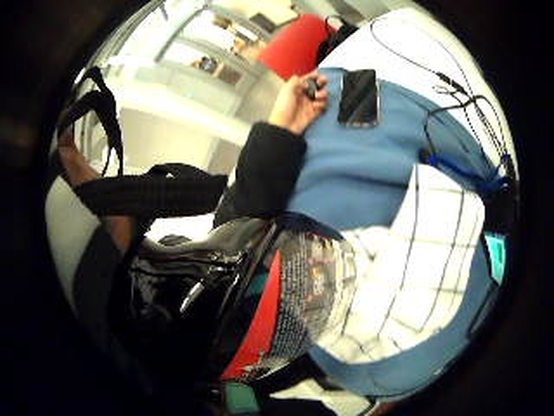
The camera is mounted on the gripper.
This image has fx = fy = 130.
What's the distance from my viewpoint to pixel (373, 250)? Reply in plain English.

14 cm or so.

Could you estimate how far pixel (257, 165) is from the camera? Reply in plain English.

That's 22 cm.

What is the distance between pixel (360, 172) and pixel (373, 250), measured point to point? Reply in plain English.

approx 10 cm

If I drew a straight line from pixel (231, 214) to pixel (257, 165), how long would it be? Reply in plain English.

I'd say 11 cm.

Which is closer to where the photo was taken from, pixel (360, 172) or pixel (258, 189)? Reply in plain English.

It's pixel (360, 172).

